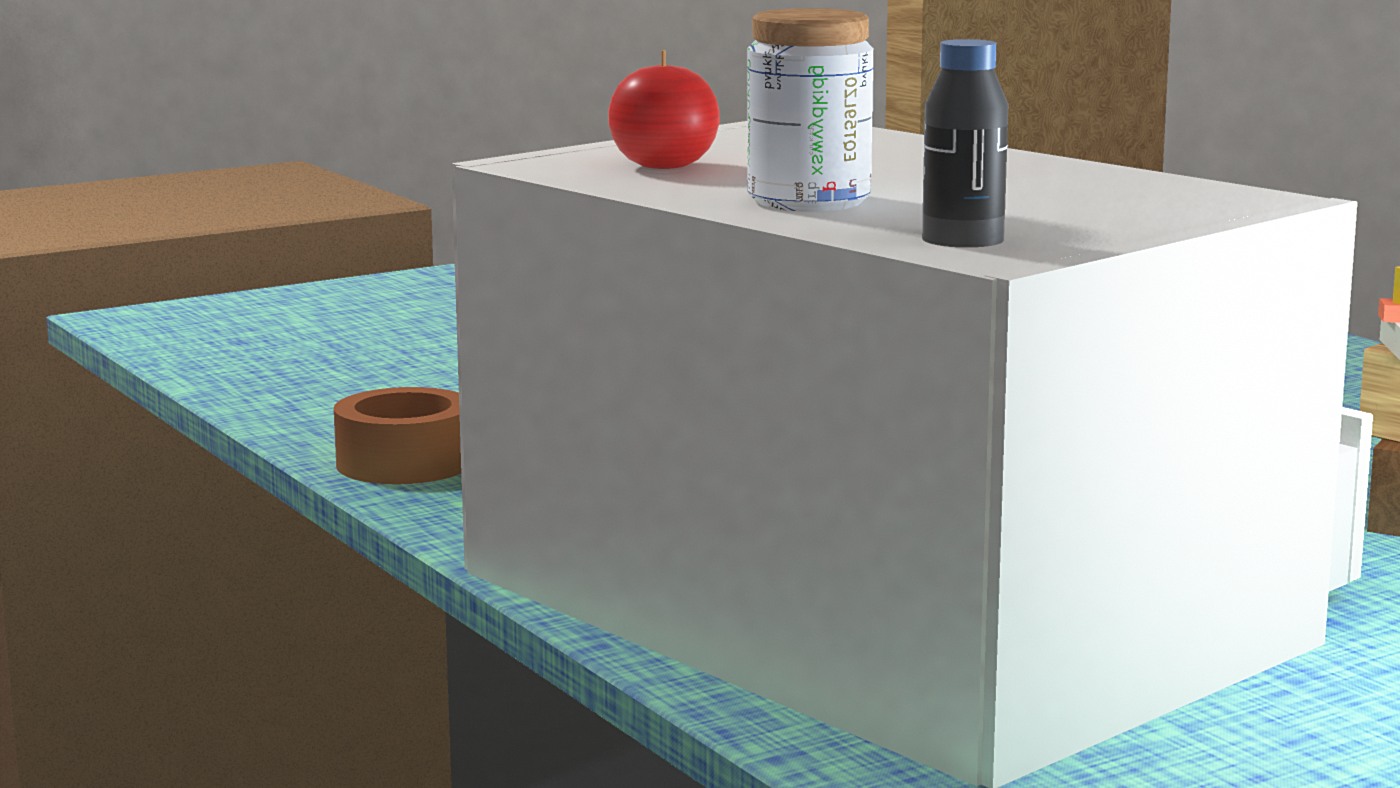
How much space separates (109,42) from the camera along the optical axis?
227.75 inches

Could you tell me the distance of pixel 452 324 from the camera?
90.01 inches

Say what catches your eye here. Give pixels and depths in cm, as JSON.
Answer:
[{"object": "jar", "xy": [809, 109], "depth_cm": 134.4}]

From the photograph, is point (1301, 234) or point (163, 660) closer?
point (1301, 234)

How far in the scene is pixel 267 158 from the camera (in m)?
5.698

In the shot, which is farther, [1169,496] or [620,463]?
[620,463]

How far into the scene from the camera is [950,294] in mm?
1211

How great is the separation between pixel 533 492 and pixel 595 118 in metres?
3.891

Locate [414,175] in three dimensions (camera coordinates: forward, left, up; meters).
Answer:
(5.558, 0.682, 0.522)

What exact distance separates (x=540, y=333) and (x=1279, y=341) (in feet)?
1.499

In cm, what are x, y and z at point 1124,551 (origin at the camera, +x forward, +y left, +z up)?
(129.7, -23.7, -8.8)

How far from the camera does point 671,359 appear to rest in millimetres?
1390

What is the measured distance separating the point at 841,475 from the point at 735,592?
12.7 cm

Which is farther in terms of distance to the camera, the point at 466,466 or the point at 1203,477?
the point at 466,466

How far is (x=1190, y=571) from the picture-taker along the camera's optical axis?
134.5 centimetres

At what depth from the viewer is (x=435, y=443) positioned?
1.788 meters

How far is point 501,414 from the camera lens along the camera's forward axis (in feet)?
5.020

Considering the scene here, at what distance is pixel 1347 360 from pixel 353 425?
932 millimetres
